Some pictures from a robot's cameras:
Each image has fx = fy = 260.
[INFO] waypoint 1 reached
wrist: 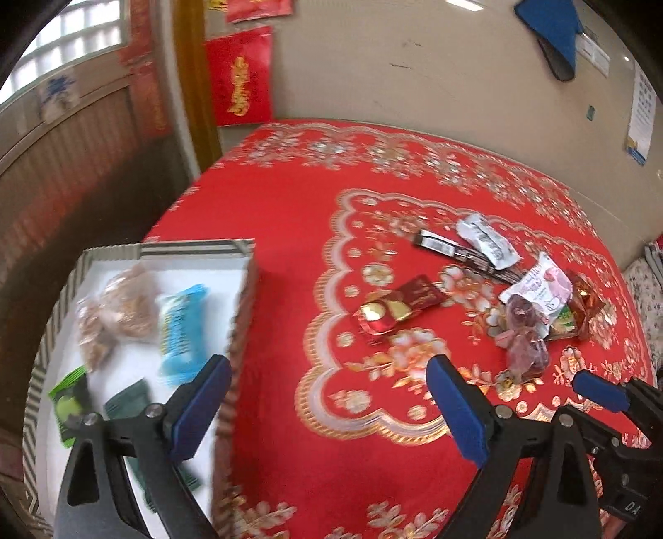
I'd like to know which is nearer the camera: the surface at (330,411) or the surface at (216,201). Comparing the surface at (330,411) and the surface at (216,201), the smaller distance from the camera belongs to the surface at (330,411).
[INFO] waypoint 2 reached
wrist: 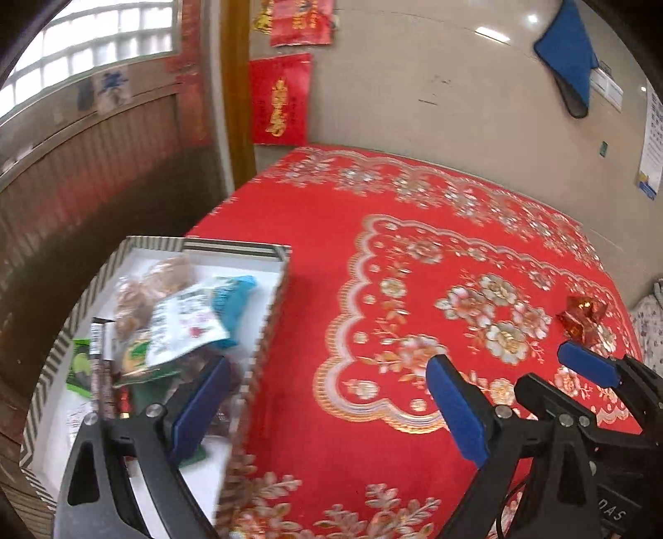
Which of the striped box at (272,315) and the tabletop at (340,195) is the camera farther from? Of the striped box at (272,315) and the tabletop at (340,195), the one with the larger depth is the tabletop.
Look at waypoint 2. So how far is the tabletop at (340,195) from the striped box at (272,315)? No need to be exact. The actual distance between the tabletop at (340,195) and the striped box at (272,315) is close to 268 mm.
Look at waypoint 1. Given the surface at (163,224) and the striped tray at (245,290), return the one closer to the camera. Of the striped tray at (245,290) and the surface at (163,224), the one nearer the lens is the striped tray at (245,290).
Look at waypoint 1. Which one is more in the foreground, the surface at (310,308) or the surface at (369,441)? Comparing the surface at (310,308) and the surface at (369,441), the smaller distance from the camera belongs to the surface at (369,441).
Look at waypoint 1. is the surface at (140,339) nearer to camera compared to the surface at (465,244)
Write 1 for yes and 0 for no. 1
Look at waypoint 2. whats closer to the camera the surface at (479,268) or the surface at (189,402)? Out of the surface at (479,268) and the surface at (189,402), closest to the camera is the surface at (189,402).
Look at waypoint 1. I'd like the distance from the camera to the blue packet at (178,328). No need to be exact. Along the camera's viewing axis, the blue packet at (178,328) is 155 mm out.
